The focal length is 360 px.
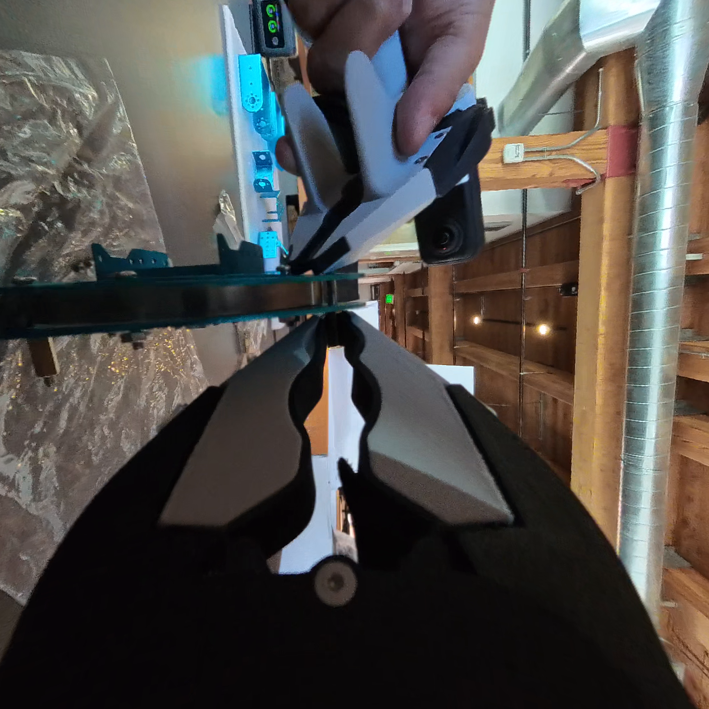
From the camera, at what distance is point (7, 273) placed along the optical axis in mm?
117

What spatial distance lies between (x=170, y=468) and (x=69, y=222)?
13.7 cm

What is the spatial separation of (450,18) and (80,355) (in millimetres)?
215

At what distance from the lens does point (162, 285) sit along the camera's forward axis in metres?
0.079

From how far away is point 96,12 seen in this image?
0.558ft

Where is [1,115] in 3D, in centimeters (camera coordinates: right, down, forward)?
(-12.0, -8.1, 11.7)

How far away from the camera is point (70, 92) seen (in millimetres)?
150

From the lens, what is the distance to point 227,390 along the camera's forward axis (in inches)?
3.62

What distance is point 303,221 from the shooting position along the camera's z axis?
0.156 metres

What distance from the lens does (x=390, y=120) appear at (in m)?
0.145

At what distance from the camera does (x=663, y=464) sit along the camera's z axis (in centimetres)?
248.7

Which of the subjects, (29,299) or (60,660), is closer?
(60,660)

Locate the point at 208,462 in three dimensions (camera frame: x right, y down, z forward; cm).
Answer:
(-3.0, 2.2, 7.3)

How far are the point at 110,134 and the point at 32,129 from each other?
2.10 inches

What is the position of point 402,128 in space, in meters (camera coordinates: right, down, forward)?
(0.018, -0.089, 0.144)

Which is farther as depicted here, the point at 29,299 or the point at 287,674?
the point at 29,299

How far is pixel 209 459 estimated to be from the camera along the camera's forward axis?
73 mm

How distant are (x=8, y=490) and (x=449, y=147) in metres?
0.207

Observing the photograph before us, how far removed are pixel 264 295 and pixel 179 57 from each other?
292mm

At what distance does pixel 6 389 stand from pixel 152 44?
0.773 feet
